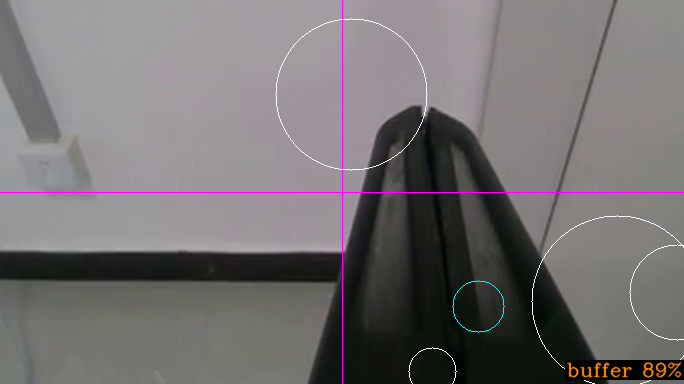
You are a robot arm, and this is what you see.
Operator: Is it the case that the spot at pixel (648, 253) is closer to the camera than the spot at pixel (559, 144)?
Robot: Nope
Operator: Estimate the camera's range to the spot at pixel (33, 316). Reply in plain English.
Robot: Estimated at 119.7 centimeters.
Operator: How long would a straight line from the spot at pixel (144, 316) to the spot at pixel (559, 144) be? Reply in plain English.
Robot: They're about 84.7 centimeters apart.
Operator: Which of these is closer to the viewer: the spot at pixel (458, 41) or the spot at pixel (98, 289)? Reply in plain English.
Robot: Looks like the spot at pixel (458, 41).
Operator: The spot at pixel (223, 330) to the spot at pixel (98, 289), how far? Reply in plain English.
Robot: About 24.9 centimeters.
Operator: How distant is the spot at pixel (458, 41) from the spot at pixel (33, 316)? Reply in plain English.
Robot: Around 88.0 centimeters, point to point.
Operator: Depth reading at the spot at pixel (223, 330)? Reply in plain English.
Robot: 117.5 centimeters, roughly.
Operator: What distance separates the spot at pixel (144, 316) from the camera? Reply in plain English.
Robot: 119.3 centimeters or so.
